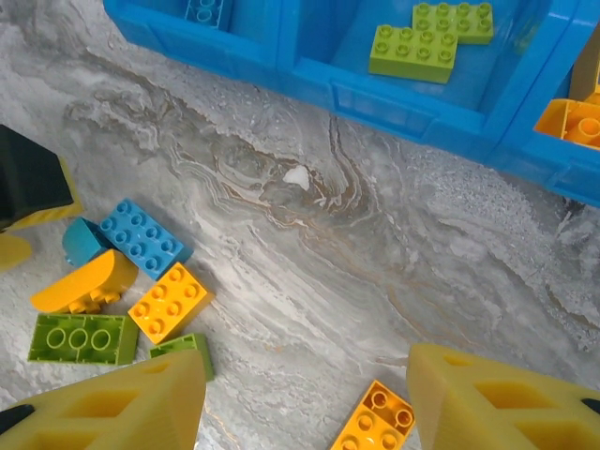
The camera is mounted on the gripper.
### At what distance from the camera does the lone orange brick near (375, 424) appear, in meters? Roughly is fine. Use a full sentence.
Relative to the camera, the lone orange brick near (375, 424) sits at a depth of 0.21 m.

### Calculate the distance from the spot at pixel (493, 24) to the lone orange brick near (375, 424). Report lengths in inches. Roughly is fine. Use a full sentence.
From the spot at pixel (493, 24) to the lone orange brick near (375, 424) it is 12 in.

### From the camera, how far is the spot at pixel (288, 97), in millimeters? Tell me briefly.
The depth of the spot at pixel (288, 97) is 306 mm.

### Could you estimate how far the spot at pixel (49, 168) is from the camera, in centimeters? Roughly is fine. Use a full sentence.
In this image, the depth of the spot at pixel (49, 168) is roughly 22 cm.

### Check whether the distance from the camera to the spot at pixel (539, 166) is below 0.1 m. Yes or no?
no

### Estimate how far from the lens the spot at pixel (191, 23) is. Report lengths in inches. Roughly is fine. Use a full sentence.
Relative to the camera, the spot at pixel (191, 23) sits at a depth of 11 in.

